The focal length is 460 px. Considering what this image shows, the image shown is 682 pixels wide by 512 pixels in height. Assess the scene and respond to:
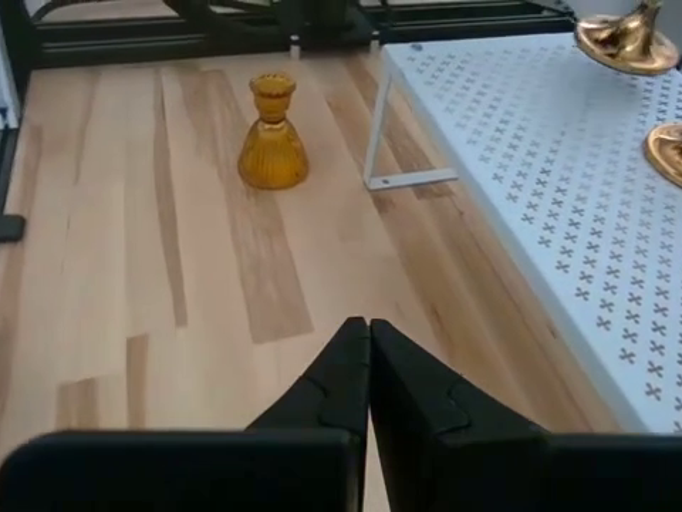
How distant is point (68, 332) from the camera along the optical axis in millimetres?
322

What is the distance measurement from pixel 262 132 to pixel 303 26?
9.91 inches

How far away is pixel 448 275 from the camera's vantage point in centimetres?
38.8

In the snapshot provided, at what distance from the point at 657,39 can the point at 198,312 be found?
0.38m

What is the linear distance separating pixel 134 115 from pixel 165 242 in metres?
0.19

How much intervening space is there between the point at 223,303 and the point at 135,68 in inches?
13.99

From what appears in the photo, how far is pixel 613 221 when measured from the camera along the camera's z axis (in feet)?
0.81

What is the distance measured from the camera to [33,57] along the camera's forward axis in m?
0.51

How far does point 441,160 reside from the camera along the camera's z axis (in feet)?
1.58

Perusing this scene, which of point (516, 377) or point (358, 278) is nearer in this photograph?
point (516, 377)

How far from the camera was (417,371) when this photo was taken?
75 mm

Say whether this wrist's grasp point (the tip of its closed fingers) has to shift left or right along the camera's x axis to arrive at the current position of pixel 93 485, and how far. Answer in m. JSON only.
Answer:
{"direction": "left", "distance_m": 0.025}

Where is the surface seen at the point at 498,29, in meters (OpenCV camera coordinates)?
(0.227, -0.328, 0.673)

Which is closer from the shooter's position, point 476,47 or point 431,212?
point 476,47

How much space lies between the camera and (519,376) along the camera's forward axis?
33.5 cm

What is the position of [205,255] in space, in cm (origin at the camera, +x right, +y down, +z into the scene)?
(-11.2, -0.1, 37.6)

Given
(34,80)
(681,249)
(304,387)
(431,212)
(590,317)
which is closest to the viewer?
(304,387)

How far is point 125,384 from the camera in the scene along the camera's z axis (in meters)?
0.30

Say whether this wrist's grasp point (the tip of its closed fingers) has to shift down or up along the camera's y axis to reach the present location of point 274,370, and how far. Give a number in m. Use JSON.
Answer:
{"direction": "down", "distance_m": 0.060}

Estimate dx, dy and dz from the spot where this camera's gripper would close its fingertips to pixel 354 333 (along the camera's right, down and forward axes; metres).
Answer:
(-0.004, -0.004, -0.017)

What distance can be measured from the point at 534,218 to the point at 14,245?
386 millimetres

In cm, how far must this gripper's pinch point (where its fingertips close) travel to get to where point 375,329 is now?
1.4

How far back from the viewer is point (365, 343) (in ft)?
0.29

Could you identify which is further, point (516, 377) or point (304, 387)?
point (516, 377)

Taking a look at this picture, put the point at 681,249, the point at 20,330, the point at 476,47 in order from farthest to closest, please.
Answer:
the point at 476,47 → the point at 20,330 → the point at 681,249

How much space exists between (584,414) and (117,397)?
317 millimetres

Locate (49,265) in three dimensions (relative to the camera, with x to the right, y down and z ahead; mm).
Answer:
(-232, 7, 355)
